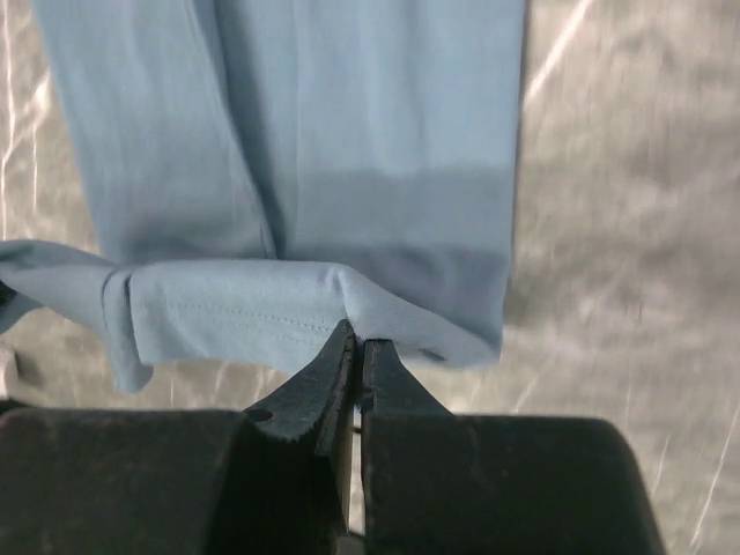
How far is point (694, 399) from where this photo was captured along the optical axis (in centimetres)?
20.3

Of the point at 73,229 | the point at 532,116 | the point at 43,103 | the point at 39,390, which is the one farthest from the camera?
the point at 39,390

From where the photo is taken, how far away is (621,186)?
0.18 m

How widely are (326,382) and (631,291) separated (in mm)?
161

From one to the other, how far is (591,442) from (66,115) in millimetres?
331

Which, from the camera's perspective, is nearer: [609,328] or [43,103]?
[609,328]

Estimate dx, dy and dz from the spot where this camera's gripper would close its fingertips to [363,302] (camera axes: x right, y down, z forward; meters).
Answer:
(0.000, -0.009, 0.005)

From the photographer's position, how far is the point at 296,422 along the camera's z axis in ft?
0.23

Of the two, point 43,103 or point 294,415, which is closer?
point 294,415

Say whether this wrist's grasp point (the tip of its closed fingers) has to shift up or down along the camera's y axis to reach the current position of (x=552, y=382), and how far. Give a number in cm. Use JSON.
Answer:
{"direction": "down", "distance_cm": 3.4}

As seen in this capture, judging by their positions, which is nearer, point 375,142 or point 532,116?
point 532,116

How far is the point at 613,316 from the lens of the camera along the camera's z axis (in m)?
0.20

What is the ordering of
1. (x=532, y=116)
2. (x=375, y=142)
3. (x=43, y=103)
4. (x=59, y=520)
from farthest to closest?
1. (x=43, y=103)
2. (x=375, y=142)
3. (x=532, y=116)
4. (x=59, y=520)

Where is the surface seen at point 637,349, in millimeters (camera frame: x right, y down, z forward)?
(117, 34, 204)

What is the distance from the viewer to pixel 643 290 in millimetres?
196

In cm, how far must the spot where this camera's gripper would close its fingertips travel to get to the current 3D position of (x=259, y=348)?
5.5

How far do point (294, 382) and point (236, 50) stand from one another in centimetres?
19.2

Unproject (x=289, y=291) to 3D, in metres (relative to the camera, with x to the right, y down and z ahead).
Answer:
(-0.033, 0.006, 0.167)

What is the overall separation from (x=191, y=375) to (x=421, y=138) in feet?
0.74

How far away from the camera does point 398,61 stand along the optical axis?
198 millimetres

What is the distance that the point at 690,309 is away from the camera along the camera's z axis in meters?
0.19

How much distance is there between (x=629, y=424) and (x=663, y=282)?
74 mm

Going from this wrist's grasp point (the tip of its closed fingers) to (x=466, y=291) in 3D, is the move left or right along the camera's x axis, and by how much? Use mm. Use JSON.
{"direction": "right", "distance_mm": 47}

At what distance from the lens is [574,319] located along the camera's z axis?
0.689ft

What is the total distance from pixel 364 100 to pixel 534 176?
0.08 meters

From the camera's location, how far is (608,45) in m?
0.17

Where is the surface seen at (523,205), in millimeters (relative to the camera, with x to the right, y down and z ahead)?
(64, -31, 201)
